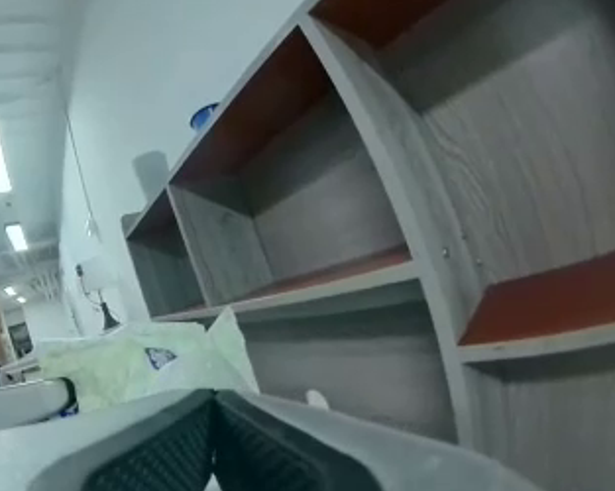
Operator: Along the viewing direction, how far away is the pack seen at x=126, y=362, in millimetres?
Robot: 150
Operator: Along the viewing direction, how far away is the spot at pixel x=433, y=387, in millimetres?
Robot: 360
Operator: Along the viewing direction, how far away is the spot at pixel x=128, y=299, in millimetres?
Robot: 1177
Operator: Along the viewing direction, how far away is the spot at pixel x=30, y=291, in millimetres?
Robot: 3095
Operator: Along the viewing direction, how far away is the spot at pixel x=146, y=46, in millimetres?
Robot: 608
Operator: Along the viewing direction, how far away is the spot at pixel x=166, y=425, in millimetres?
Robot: 73
